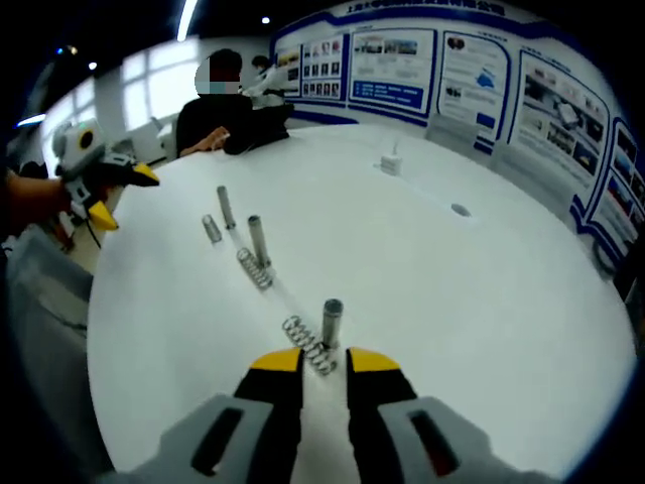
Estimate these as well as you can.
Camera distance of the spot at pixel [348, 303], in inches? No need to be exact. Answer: From the lens, the spot at pixel [348, 303] is about 7 in away.
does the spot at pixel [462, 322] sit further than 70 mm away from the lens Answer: yes
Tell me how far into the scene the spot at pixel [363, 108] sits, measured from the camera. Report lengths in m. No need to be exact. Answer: The camera sees the spot at pixel [363, 108] at a depth of 2.20 m.
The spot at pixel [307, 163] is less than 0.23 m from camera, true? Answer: no
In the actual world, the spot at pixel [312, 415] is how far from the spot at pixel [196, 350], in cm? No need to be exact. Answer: A string stretched from the spot at pixel [312, 415] to the spot at pixel [196, 350] would measure 11 cm.
